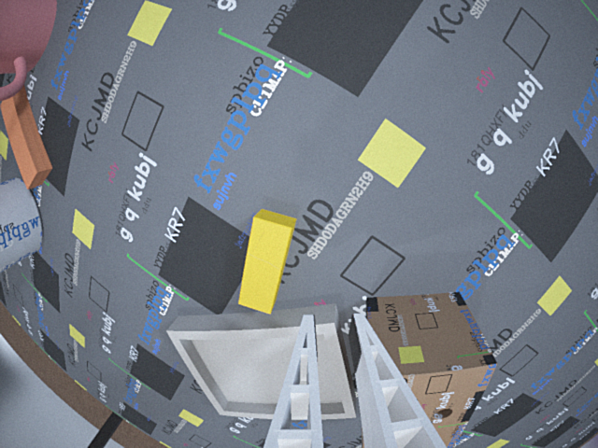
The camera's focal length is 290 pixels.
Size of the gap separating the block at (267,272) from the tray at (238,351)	0.7cm
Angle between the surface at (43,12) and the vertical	0 degrees
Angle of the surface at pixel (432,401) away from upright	90 degrees
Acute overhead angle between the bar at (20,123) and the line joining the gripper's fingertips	61 degrees
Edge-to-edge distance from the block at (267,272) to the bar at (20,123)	17.6cm
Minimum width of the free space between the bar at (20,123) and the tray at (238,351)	15.4cm
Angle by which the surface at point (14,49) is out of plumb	0 degrees
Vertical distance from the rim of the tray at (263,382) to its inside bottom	1.1cm
